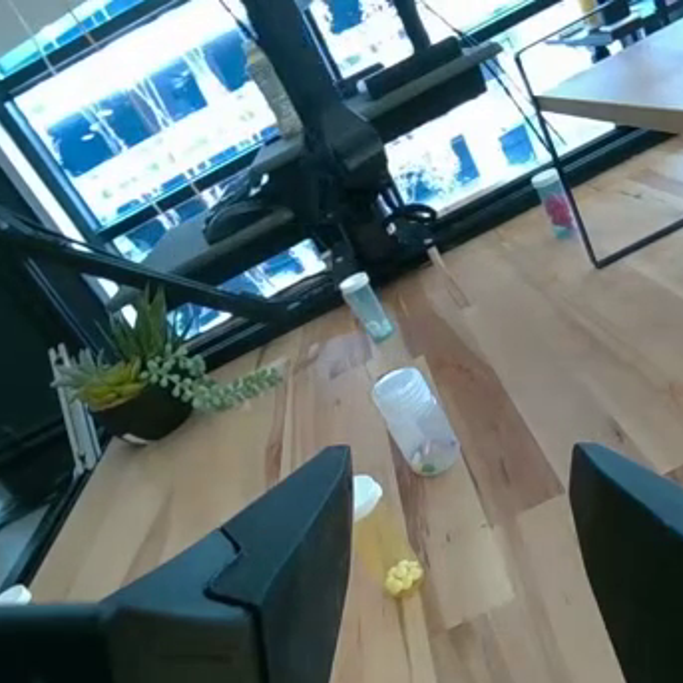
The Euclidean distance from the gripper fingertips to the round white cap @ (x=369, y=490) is 8 inches.
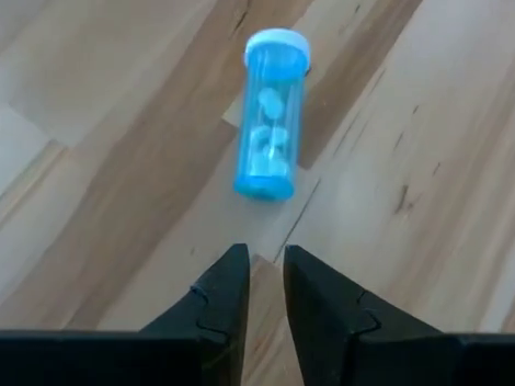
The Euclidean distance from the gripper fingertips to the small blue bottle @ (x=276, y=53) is 3 inches.
